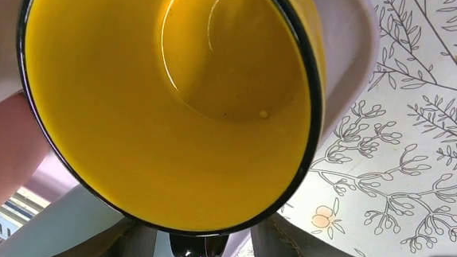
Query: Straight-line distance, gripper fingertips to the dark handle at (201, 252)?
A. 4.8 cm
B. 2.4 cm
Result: B. 2.4 cm
